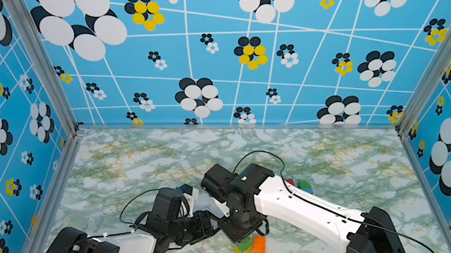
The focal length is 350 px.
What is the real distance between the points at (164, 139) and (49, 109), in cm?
38.5
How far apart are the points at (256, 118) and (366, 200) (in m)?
0.467
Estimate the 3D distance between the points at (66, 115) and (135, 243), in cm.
76.4
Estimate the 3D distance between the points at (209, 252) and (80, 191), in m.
0.444
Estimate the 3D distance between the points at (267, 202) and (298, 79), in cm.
64.6
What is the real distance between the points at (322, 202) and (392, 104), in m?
0.811
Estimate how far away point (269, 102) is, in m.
1.207
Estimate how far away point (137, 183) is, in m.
1.083
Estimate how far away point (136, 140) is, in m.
1.190
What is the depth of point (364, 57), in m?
1.060
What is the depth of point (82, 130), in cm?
124.3
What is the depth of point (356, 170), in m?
1.108
